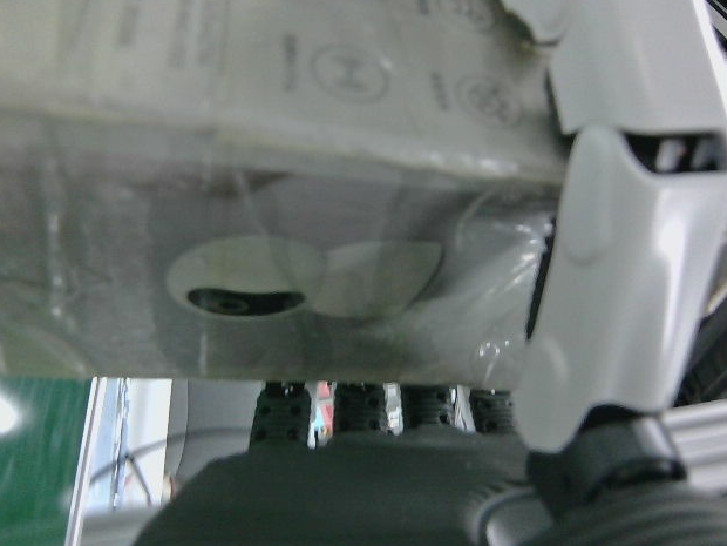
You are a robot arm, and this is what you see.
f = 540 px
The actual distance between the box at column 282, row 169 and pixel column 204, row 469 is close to 5.8 cm.
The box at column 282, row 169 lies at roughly 8.5 cm from the camera.
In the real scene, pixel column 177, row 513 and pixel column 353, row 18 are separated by 9.1 cm, point to point.
